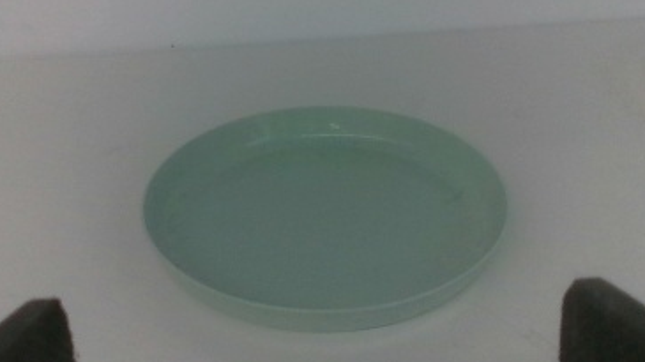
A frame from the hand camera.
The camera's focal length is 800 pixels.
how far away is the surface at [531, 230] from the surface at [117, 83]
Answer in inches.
12.6

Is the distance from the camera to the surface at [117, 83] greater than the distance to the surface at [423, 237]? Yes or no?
Yes

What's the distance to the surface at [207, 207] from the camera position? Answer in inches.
16.9

